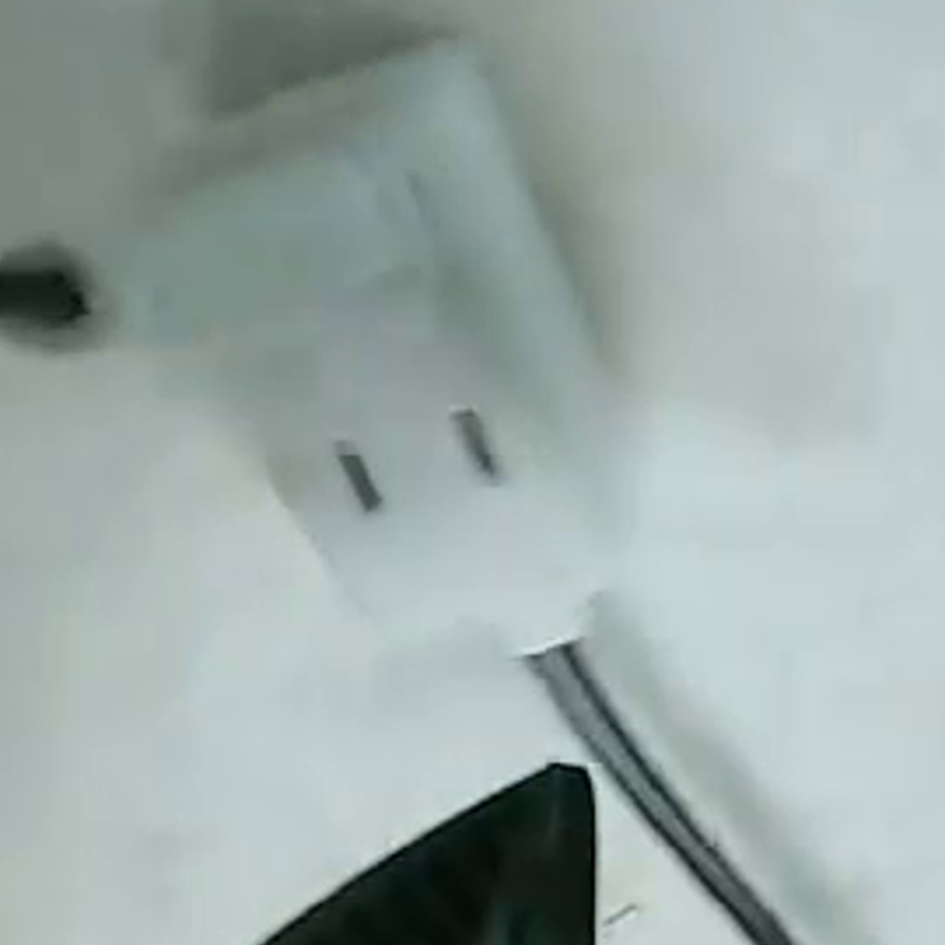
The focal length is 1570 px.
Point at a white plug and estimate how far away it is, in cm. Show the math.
Position in the image: (351, 271)
Edge pixels: (259, 114), (475, 623)
Size in the image = √((475 - 259)² + (623 - 114)²) = 553 px
Physical size ≈ 5.5 cm
Depth = focal length · physical size / size in the image = 1570 · 5.5 / 553 = 15.6 cm
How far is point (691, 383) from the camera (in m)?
0.158
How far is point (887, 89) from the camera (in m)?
0.142
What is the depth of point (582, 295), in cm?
15.4
